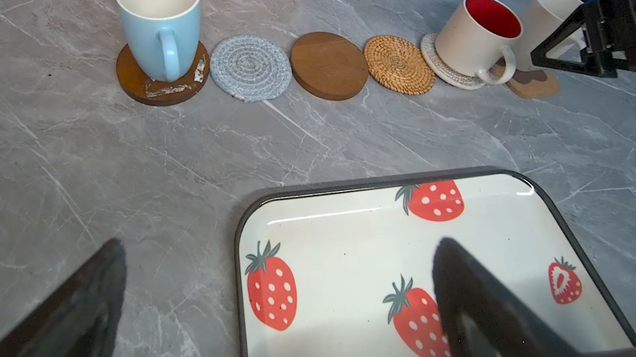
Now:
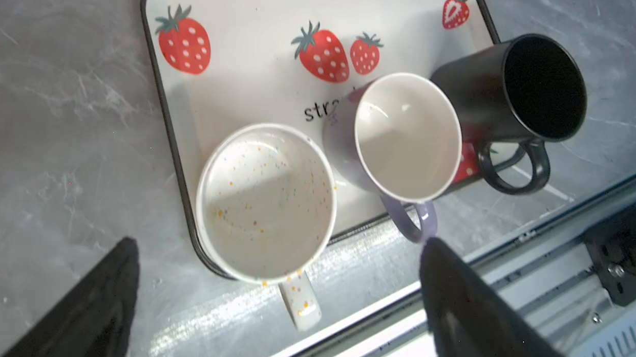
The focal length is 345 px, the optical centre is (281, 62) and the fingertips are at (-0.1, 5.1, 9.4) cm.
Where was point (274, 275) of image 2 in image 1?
out of view
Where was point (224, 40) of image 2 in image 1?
[310, 287]
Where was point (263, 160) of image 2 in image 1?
out of view
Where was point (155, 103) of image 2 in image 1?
out of view
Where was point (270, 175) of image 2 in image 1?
out of view
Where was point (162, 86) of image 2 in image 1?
[245, 341]
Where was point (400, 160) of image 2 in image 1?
out of view
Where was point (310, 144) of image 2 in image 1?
out of view
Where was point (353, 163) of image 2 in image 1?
out of view
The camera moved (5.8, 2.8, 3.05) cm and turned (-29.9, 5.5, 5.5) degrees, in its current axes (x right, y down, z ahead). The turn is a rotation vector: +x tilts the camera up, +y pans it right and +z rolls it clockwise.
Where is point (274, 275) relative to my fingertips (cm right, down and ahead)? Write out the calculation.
Match in image 1: out of view, so can't triangulate
Depth by eye ≈ 20.9 cm
Right of the camera ≈ -0.4 cm
Down from the camera ≈ 12.1 cm
Offset = (right, down, depth) - fingertips = (-0.4, 12.1, 20.9) - (-0.1, 5.1, 9.4) = (-0.3, 7.0, 11.5) cm
Would the fingertips close on that exact spot? no
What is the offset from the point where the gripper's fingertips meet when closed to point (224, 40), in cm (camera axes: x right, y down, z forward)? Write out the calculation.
Match in image 1: (310, 287)
Lens distortion: small
With the camera's turn undone = (310, 287) rotated by (29.9, -5.5, -5.5) degrees = (284, 79)
Disparity in x = 284 - 224 = 60 px
Pixels from centre = 284 - 281 = 3 px
Depth = (focal length · move right - pixels from centre · move ahead) / disparity = (345 · 5.8 - 3 · 3.05) / 60 = (2001 - 9.15) / 60 = 1991.85 / 60 = 33.2 cm
Right of the camera = (x - centre x) · depth / focal length = (224 - 281) · 33.2 / 345 = -5.5 cm
Down from the camera = (y - centre y) · depth / focal length = (40 - 62) · 33.2 / 345 = -2.1 cm
Offset = (right, down, depth) - fingertips = (-5.5, -2.1, 33.2) - (-0.1, 5.1, 9.4) = (-5.4, -7.2, 23.8) cm
Would the fingertips close on that exact spot? no
